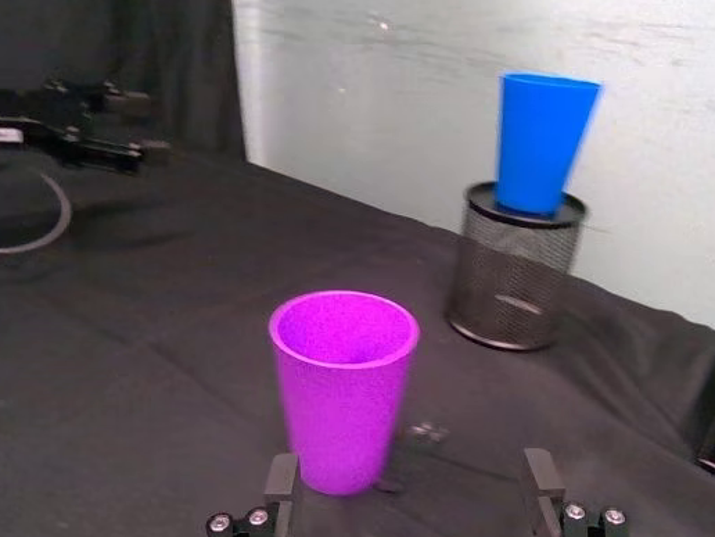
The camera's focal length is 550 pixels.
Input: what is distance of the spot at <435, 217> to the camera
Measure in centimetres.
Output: 94.4 cm
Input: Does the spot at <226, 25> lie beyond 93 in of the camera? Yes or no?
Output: no
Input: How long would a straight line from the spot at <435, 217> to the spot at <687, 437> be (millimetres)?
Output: 665 mm
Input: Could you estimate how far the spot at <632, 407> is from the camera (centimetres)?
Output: 32.9 cm
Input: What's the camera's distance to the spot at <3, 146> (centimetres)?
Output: 39.7 cm
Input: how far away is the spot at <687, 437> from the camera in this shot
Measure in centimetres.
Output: 30.8 cm
